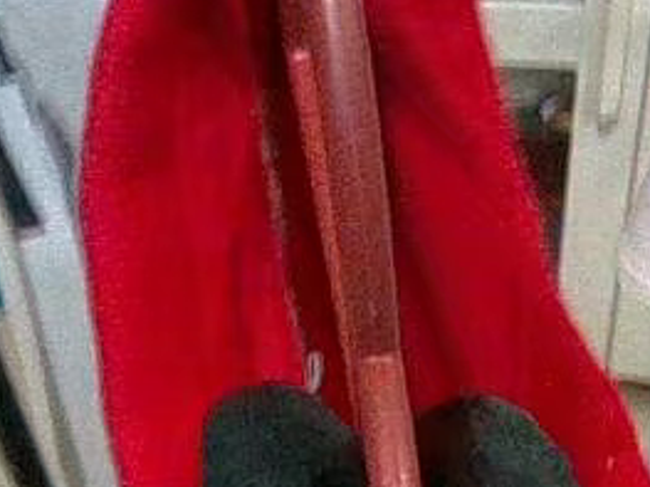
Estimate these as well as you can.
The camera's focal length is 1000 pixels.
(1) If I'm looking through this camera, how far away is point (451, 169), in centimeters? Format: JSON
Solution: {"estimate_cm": 12.9}
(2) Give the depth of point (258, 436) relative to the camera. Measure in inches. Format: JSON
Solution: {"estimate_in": 3.2}
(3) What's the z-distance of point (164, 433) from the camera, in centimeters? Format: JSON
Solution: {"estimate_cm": 12.8}
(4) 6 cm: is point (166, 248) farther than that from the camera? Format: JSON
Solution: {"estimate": true}
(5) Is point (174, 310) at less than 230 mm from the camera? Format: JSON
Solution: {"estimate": true}
